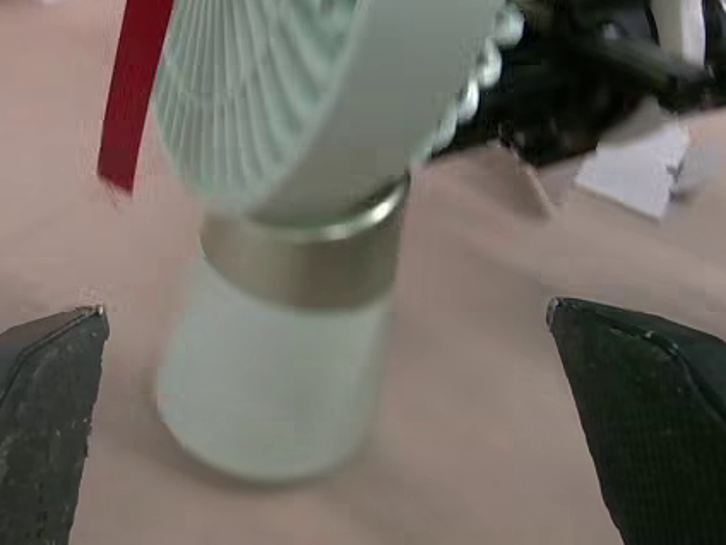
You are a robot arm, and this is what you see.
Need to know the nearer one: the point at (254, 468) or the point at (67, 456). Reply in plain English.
The closer one is the point at (67, 456).
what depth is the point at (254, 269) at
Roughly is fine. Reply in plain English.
It's roughly 8 inches from the lens.
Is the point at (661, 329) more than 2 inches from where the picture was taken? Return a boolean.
True
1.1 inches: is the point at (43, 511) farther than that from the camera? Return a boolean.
True
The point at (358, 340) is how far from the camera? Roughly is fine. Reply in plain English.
Its depth is about 9 inches.
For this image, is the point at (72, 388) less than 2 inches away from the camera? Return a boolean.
False
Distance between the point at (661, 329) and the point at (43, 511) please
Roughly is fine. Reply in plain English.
Roughly 3 inches.
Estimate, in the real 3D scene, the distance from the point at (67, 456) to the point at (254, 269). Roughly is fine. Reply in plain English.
5 inches or so.
